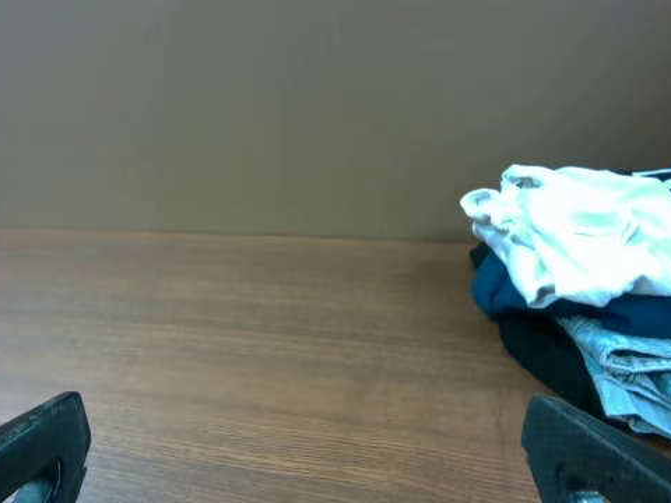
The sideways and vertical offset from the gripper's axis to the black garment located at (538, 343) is 18.2 centimetres right and 15.2 centimetres down.
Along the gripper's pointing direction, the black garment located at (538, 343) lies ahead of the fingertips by 23.5 centimetres.
